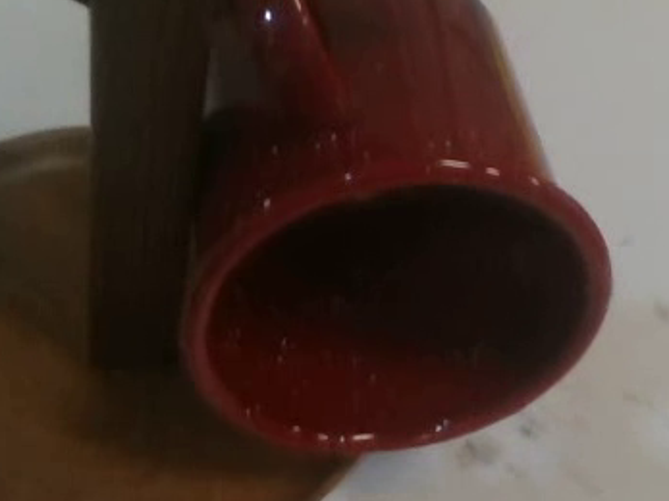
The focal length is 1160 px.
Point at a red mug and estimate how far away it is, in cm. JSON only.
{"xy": [401, 280], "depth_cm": 33.3}
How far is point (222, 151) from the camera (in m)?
0.26
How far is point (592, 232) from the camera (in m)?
0.26
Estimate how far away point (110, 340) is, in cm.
31.7
